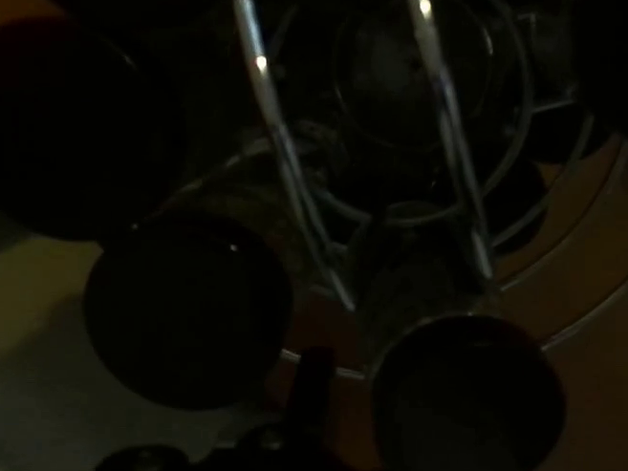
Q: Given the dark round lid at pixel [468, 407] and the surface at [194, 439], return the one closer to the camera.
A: The dark round lid at pixel [468, 407].
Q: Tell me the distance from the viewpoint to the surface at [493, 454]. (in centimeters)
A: Approximately 15.5cm.
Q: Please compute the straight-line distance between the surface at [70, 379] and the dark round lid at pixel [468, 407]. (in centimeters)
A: Approximately 25.0cm.
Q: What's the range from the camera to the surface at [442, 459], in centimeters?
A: Approximately 15.6cm.
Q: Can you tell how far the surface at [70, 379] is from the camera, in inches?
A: Approximately 13.7in.
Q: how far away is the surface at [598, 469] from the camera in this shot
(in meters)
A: Approximately 0.407m.
